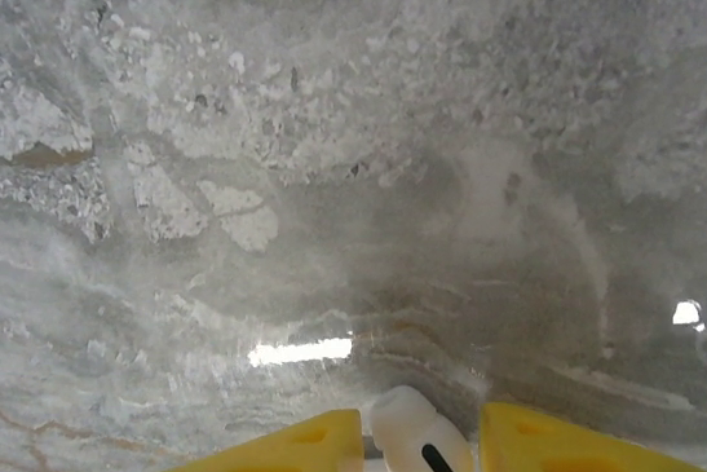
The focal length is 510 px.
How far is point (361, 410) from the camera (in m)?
0.106
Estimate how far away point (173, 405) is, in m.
0.118
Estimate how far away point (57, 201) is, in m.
0.104
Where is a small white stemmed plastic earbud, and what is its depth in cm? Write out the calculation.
Position in the image: (427, 464)
Opposite edges: (372, 434), (473, 464)
Span in the image = sqrt((473 - 372)^2 + (464 - 434)^2) = 105 px
Real span: about 2.0 cm
Depth = focal length * real span / span in the image = 510 * 2.0 / 105 = 9.7 cm
